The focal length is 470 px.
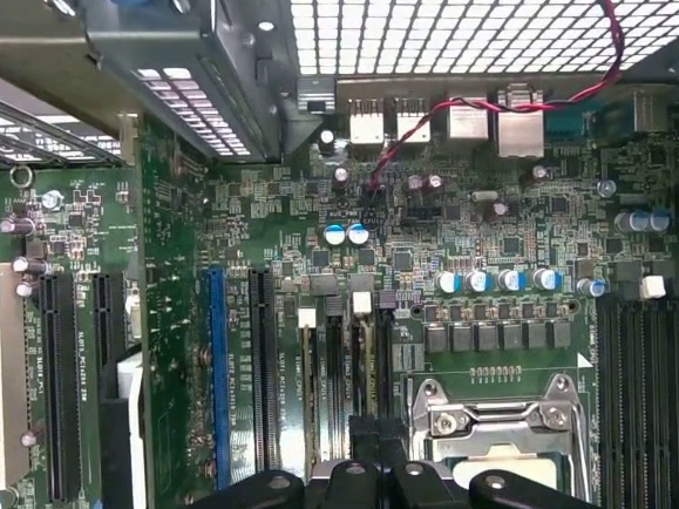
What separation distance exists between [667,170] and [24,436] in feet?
0.925

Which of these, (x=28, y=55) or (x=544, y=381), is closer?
(x=28, y=55)

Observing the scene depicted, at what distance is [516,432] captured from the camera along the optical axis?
187 millimetres

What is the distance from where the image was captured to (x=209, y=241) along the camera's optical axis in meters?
0.190

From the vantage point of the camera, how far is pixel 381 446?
131mm

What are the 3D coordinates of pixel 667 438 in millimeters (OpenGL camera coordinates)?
(139, -78, -192)

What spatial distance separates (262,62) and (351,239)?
73 mm

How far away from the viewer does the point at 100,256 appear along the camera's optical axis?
0.620ft

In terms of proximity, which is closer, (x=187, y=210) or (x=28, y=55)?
(x=28, y=55)

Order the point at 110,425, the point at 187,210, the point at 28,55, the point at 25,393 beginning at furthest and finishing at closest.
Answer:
the point at 25,393, the point at 187,210, the point at 110,425, the point at 28,55

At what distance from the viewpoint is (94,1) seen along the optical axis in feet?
0.261

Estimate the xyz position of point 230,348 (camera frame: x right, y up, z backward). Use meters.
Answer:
(-0.044, -0.039, -0.190)

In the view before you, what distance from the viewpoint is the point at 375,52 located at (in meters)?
0.137

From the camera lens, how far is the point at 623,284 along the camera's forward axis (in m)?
0.176

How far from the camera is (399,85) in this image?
6.29 inches

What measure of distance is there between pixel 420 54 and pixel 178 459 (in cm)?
14.1

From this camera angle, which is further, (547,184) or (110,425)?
(547,184)

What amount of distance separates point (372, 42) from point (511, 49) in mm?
42

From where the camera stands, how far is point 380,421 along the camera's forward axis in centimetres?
14.6

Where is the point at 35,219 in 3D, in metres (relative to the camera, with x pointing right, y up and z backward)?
(-0.123, 0.014, -0.189)

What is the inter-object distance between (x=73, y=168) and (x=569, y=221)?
0.206 metres

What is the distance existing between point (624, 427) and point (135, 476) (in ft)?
0.621

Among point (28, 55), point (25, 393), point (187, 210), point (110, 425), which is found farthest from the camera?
point (25, 393)
